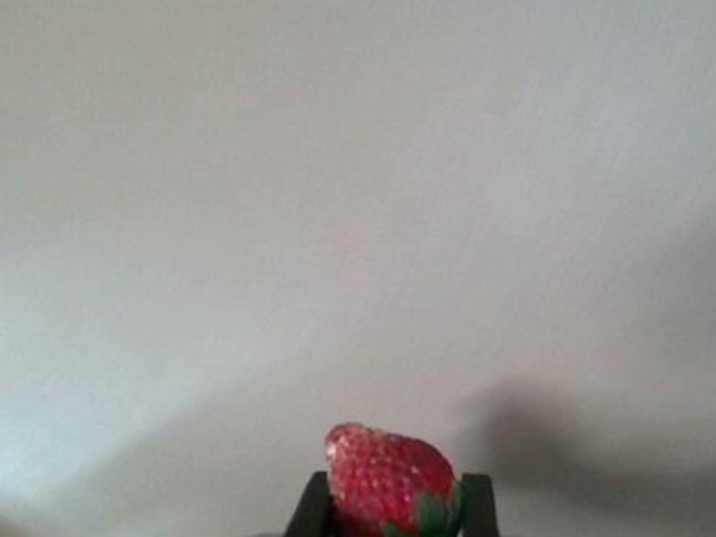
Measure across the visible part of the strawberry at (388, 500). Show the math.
Actual size ≈ 2.8 cm
Opposite edges: (333, 505), (460, 495)
Size in pixels = sqrt((460 - 333)^2 + (505 - 495)^2) = 127 px
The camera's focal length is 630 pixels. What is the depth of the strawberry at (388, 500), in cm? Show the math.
Distance from the camera = focal length * actual size / size in pixels = 630 * 2.8 / 127 = 13.9 cm
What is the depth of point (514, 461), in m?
0.185
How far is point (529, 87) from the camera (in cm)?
16.4
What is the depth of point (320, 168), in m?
0.203
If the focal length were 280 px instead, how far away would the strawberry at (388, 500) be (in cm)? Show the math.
Distance from the camera = focal length * actual size / size in pixels = 280 * 2.8 / 127 = 6.2 cm
